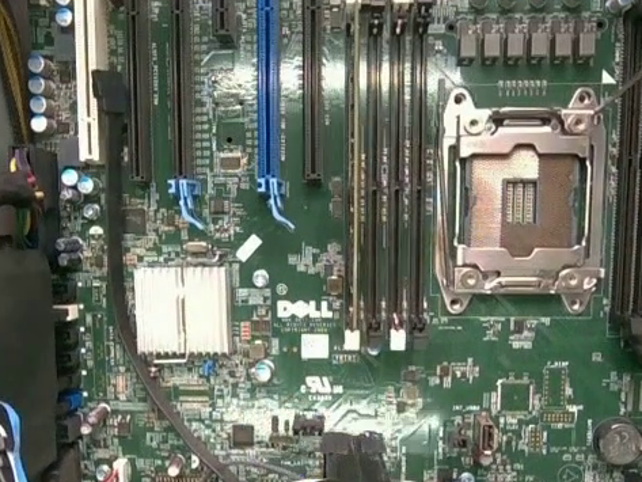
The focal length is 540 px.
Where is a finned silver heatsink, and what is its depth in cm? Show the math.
Location: (181, 302)
Endpoints: (135, 310), (230, 310)
Size in pixels = 230 − 135 = 95 px
True size ≈ 4.6 cm
Distance = focal length × true size / size in pixels = 540 × 4.6 / 95 = 26.1 cm
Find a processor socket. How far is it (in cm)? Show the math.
Location: (521, 182)
Endpoints: (519, 109), (519, 293)
Size in pixels = 293 − 109 = 184 px
True size ≈ 8.5 cm
Distance = focal length × true size / size in pixels = 540 × 8.5 / 184 = 24.9 cm
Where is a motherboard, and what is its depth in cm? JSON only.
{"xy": [405, 216], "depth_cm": 25.2}
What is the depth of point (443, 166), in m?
0.247
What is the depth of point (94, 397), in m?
0.270
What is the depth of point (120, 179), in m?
0.254
